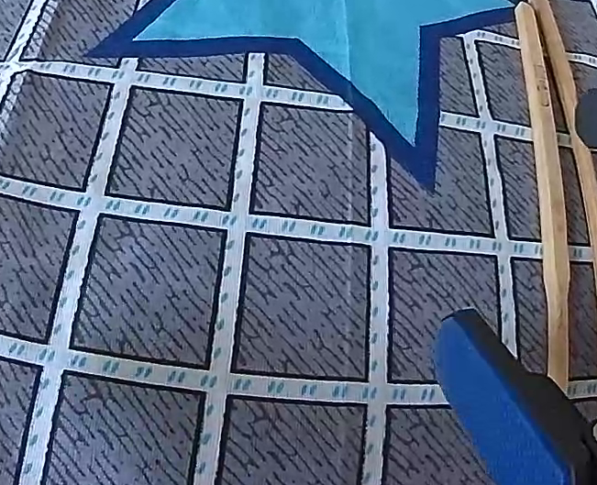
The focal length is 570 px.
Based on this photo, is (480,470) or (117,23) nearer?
(480,470)

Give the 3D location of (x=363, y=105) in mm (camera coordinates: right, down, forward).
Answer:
(21, -41, 171)

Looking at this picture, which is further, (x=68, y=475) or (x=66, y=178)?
(x=66, y=178)

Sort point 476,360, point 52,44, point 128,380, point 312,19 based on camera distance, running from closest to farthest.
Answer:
point 476,360
point 128,380
point 52,44
point 312,19

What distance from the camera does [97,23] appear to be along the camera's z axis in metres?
0.166

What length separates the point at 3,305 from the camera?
0.412 ft

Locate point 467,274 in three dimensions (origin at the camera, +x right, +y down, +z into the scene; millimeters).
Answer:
(47, 10, 154)

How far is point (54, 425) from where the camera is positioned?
0.118m

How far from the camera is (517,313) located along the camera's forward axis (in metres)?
0.153

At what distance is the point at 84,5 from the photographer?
0.168m

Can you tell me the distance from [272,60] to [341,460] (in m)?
0.119

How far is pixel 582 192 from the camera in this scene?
0.174 meters

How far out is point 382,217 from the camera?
0.157m

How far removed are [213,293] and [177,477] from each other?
1.81 inches

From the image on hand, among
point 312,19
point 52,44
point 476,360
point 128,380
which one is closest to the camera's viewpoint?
point 476,360

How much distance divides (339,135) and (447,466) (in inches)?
3.84

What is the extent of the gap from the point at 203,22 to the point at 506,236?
0.118 metres

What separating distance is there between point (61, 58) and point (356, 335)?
0.391 ft

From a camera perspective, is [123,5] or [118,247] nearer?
[118,247]

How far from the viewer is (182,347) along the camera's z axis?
0.132 metres

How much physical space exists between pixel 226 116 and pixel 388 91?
5.4cm

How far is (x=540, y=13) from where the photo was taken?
20.7 cm

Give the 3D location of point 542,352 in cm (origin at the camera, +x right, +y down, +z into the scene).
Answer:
(7.0, 3.3, 14.9)
